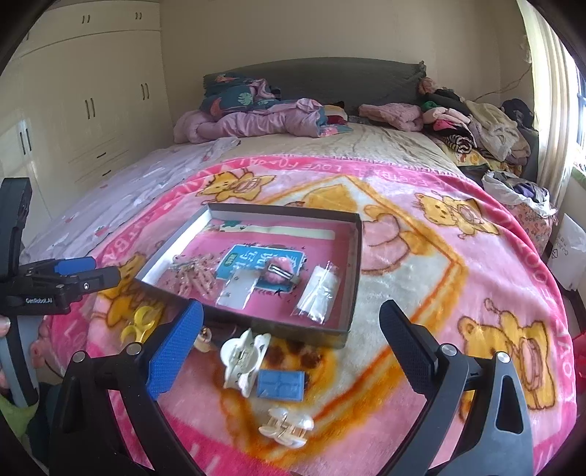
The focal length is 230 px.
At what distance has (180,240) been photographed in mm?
373

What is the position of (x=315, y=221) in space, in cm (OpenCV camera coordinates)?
(4.3, -3.4, 39.7)

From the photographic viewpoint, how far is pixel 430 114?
1.168 meters

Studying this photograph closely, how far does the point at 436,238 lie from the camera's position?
35.2 centimetres

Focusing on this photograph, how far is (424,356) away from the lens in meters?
0.065

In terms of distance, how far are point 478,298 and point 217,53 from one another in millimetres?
2860

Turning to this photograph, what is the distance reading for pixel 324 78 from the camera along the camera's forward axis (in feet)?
5.202

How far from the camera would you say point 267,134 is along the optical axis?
4.241 ft

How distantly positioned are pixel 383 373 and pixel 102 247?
626 mm

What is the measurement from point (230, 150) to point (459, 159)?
1.424m

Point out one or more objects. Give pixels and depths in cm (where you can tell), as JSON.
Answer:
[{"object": "yellow clip", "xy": [141, 322], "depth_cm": 24.3}, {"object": "shallow grey box", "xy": [353, 278]}, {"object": "blue clip", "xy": [279, 384], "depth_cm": 17.9}, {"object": "fuzzy pink clip", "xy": [279, 271], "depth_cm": 29.0}]

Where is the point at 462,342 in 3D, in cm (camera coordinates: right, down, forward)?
(20.7, 12.2, 19.1)

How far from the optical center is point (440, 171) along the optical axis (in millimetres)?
628

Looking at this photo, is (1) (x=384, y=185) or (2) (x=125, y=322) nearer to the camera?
(2) (x=125, y=322)

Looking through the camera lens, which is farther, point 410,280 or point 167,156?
point 167,156

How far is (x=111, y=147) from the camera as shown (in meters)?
1.647

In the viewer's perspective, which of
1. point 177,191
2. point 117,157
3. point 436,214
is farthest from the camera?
point 117,157

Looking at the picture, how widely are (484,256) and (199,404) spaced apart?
0.488 metres
